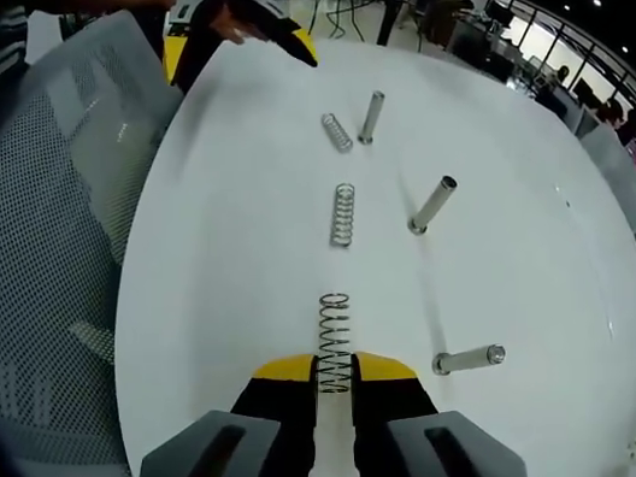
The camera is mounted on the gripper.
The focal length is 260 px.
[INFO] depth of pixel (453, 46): 3164 mm
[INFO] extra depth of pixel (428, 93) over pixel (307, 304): 198 mm
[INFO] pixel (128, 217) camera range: 205 mm
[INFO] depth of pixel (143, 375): 120 mm
